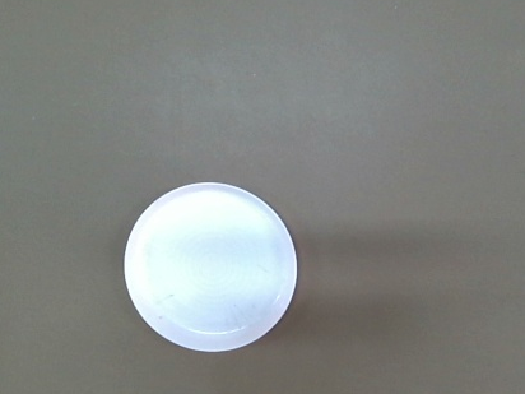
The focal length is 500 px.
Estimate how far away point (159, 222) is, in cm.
53.2
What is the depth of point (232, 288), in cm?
54.3
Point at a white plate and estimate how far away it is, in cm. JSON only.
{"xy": [209, 259], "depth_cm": 54.0}
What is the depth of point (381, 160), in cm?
52.4
